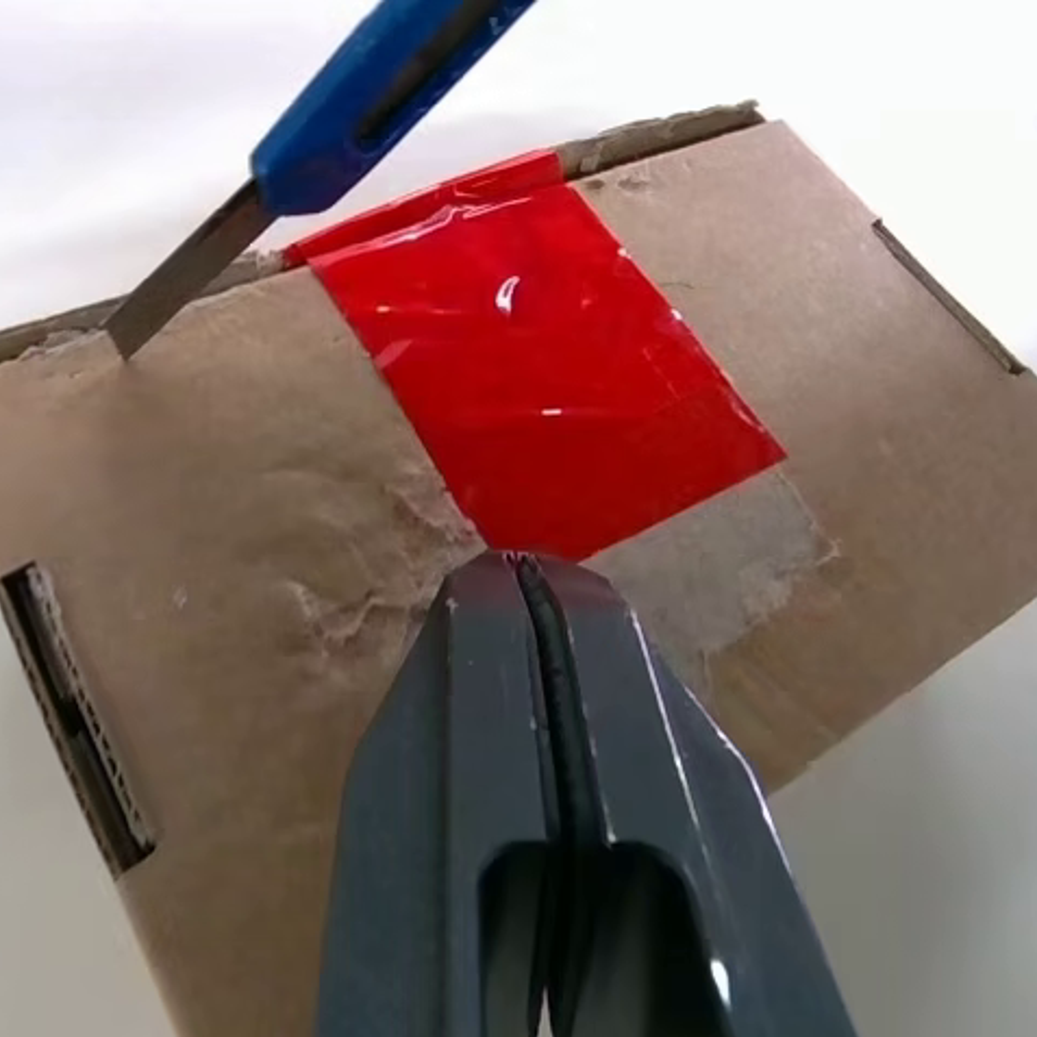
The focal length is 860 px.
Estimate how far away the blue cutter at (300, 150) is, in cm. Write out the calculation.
Real size: about 1.0 cm
Opposite edges: (275, 125), (342, 192)
Size in the image = sqrt((342 - 275)^2 + (192 - 125)^2) = 95 px
Depth = focal length * real size / size in the image = 860 * 1.0 / 95 = 9.1 cm
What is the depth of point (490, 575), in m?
0.09
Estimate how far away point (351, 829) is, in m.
0.06
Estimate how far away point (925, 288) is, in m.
0.15
